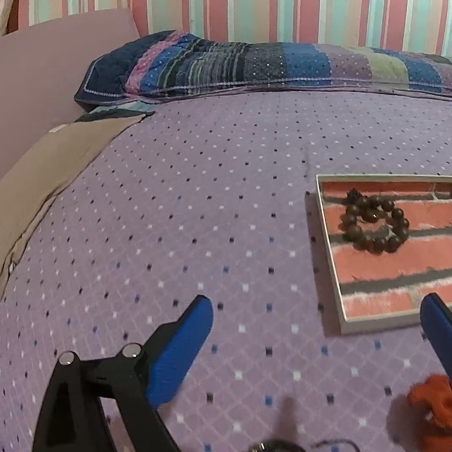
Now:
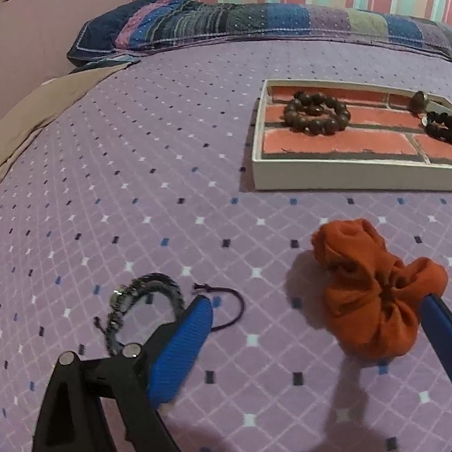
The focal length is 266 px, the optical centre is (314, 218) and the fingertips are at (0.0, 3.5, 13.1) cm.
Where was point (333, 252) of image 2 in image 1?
[436, 421]
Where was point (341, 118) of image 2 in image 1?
[402, 231]
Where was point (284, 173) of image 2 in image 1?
[372, 323]
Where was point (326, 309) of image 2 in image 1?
[419, 441]
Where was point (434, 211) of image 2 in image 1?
out of view
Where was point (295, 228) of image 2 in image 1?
[385, 374]
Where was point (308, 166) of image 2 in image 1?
[394, 317]
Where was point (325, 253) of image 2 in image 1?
[428, 417]
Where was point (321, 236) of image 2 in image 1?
[422, 400]
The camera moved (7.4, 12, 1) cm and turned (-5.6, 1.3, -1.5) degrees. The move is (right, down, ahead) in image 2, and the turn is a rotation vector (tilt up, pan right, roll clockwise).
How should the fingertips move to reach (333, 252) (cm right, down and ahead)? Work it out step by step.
Match in image 1: (436, 421)
Lens distortion: too large to triangulate
Depth ≈ 14.0 cm
Right of the camera = (x - centre x) · depth / focal length = (333 - 314) · 14.0 / 266 = 1.0 cm
Down from the camera = (y - centre y) · depth / focal length = (252 - 218) · 14.0 / 266 = 1.8 cm
Offset = (right, down, depth) - fingertips = (1.0, 1.8, 14.0) - (0.0, 3.5, 13.1) = (1.0, -1.7, 0.9) cm
Between the fingers? maybe
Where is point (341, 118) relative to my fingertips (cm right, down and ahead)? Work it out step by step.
Match in image 1: (402, 231)
Lens distortion: too large to triangulate
Depth ≈ 33.2 cm
Right of the camera ≈ 3.5 cm
Down from the camera ≈ -13.3 cm
Offset = (right, down, depth) - fingertips = (3.5, -13.3, 33.2) - (0.0, 3.5, 13.1) = (3.5, -16.8, 20.1) cm
Between the fingers? no
